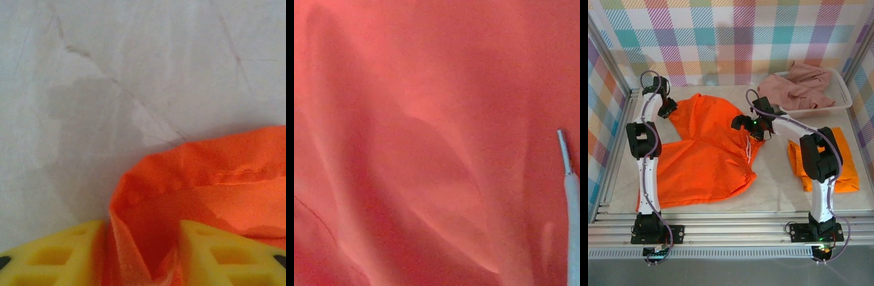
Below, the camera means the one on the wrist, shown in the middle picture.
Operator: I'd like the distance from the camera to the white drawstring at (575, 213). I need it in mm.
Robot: I'd say 125 mm.
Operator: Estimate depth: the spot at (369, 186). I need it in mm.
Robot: It's 188 mm away.
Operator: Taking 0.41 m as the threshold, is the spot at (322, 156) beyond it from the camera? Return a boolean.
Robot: false
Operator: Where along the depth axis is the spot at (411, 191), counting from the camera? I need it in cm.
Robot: Roughly 17.9 cm.
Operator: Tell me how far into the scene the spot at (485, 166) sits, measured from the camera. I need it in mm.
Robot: It's about 150 mm away.
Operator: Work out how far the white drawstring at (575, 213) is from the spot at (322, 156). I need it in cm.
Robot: Looks like 15.3 cm.
